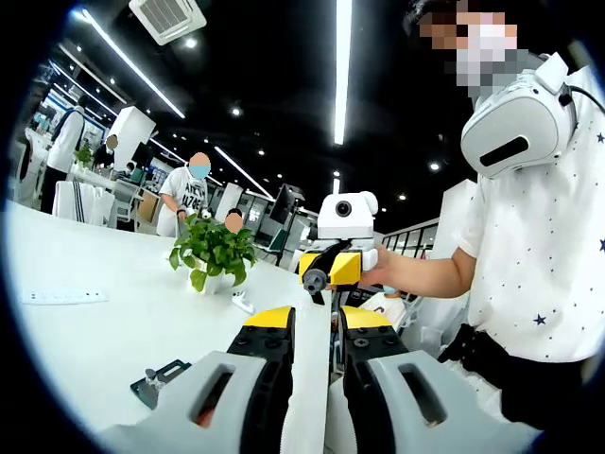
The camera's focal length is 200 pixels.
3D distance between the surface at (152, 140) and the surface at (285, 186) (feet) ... 17.8
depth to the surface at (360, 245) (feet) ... 0.8
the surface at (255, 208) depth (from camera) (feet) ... 18.1
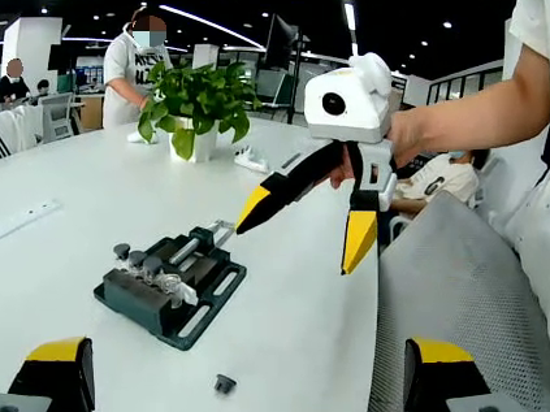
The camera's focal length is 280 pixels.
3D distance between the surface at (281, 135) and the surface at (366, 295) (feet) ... 3.6
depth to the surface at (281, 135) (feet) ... 4.4
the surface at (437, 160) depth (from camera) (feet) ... 3.9
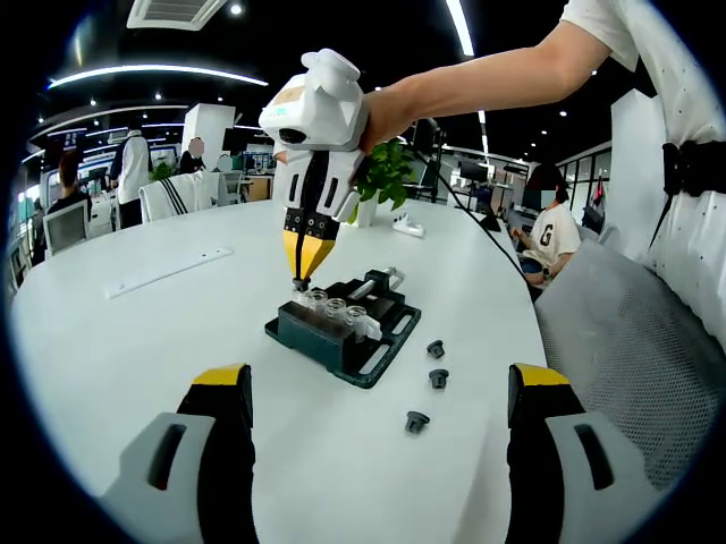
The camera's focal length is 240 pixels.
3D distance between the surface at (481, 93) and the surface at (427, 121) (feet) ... 6.3
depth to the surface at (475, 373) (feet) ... 0.7
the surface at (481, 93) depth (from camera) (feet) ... 0.6
